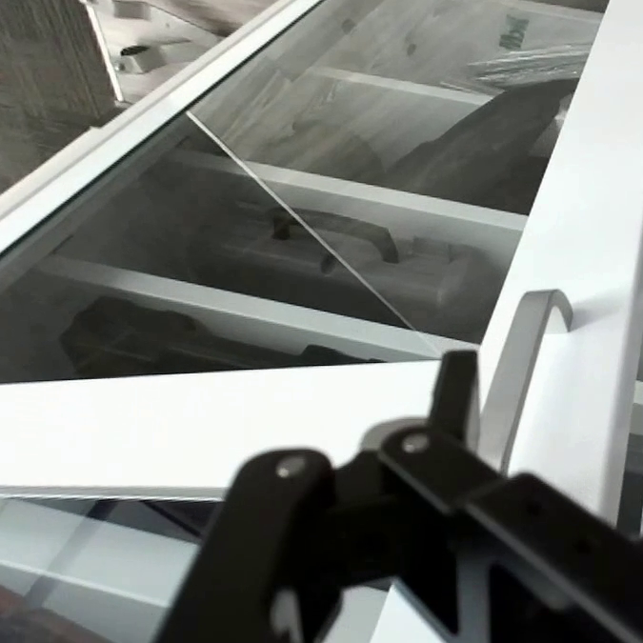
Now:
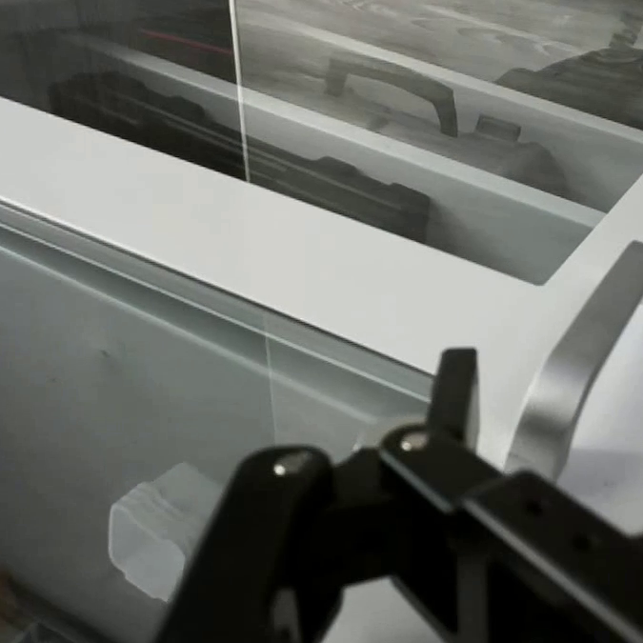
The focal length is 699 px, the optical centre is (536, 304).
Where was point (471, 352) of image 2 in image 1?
on the gripper
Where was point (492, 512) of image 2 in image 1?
on the gripper
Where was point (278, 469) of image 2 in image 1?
on the gripper
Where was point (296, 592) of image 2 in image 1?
on the gripper
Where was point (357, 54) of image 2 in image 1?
[292, 191]
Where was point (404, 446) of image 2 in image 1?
on the gripper
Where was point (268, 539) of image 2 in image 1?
on the gripper
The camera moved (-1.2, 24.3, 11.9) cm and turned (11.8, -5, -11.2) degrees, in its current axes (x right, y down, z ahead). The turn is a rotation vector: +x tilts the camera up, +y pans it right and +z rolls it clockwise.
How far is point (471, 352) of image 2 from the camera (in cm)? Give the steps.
Same point in image 1: it moves with the camera, so can't triangulate
Estimated depth ≈ 15.1 cm
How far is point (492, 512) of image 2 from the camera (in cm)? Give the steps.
Same point in image 1: it moves with the camera, so can't triangulate
Estimated depth ≈ 9.0 cm
